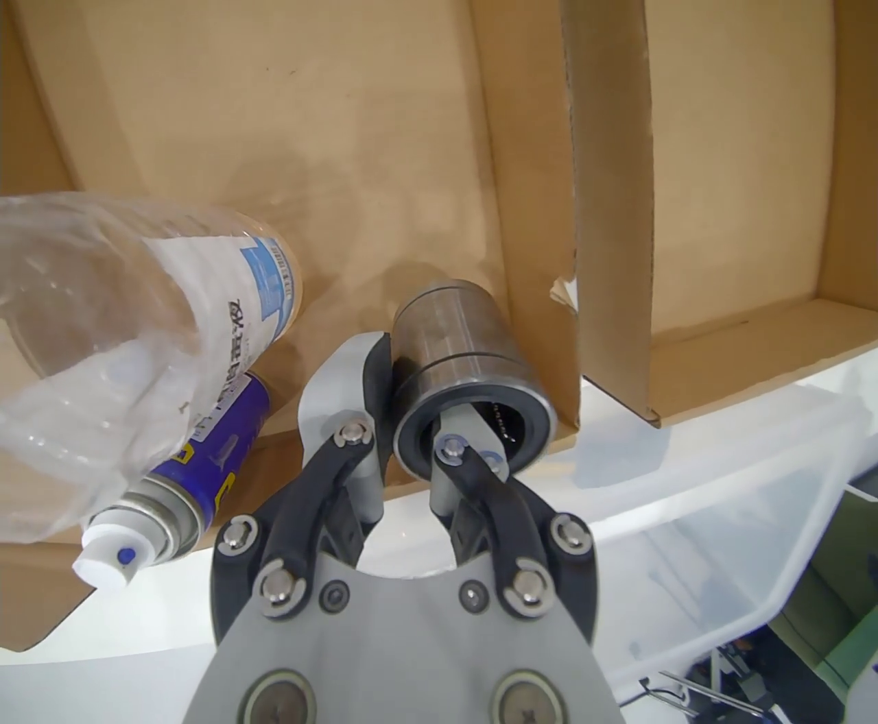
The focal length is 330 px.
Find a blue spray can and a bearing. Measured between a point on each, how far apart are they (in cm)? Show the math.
Blue spray can: at (206, 453), depth ≈ 12.5 cm
Bearing: at (466, 343), depth ≈ 11.5 cm
Gap in the image plane ≈ 10.8 cm
Depth gap = 12.5 - 11.5 = 1.0 cm
Total distance = sqrt(gap in the image plane^2 + depth gap^2) = sqrt(10.8^2 + 1.0^2) = 10.8 cm
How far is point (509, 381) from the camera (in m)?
0.104
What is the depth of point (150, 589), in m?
0.244
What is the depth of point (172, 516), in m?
0.104
